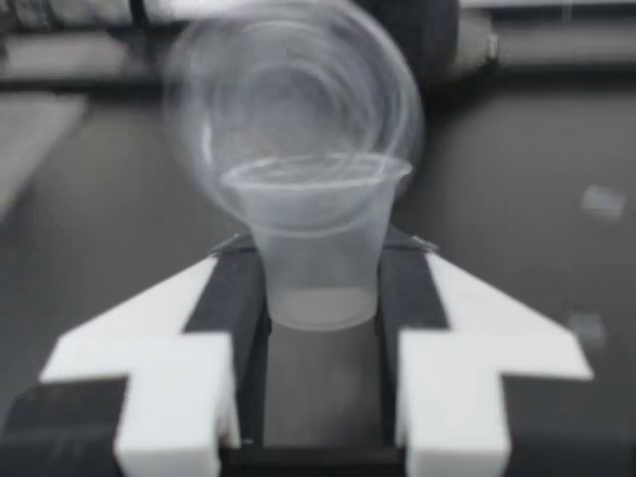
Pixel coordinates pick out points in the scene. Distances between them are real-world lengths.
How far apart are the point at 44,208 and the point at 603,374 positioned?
428 millimetres

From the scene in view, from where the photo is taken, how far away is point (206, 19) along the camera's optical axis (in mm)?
812

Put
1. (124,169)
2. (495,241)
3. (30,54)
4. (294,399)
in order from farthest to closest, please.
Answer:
1. (30,54)
2. (124,169)
3. (495,241)
4. (294,399)

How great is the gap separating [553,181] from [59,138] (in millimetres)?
455

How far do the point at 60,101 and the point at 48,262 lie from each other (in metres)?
0.30

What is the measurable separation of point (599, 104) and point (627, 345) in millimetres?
309

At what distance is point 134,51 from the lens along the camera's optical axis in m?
0.80

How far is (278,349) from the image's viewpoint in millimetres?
376

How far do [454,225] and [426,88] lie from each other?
0.20m

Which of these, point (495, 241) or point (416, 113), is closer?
point (495, 241)

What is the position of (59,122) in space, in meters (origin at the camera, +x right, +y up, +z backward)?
(-0.261, 0.128, -0.645)

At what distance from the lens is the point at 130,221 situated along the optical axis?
492 mm

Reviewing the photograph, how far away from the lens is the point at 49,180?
552 mm

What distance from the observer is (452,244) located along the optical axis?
0.44m

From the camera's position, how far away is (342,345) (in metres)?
0.37

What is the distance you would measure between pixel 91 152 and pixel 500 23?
496mm

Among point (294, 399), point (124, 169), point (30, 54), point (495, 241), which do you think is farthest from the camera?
point (30, 54)

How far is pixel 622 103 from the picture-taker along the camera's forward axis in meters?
0.59

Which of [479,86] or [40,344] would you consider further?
[479,86]

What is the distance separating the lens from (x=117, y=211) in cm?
50.3

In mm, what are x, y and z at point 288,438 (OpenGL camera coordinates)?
(-14, -98, -325)

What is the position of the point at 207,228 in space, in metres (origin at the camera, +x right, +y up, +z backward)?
(-0.081, 0.015, -0.477)

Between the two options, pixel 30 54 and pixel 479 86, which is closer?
pixel 479 86
